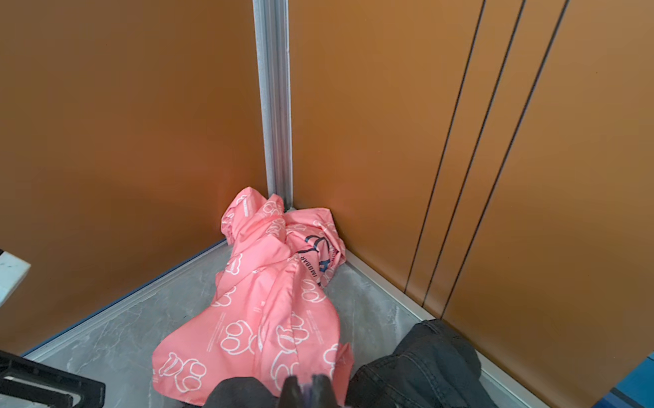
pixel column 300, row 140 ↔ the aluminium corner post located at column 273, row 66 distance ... 5.7 inches
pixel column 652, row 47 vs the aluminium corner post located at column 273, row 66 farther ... the aluminium corner post located at column 273, row 66
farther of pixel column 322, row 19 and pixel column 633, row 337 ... pixel column 322, row 19
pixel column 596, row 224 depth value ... 14.6 inches
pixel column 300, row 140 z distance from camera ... 27.1 inches
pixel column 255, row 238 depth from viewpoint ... 21.2 inches
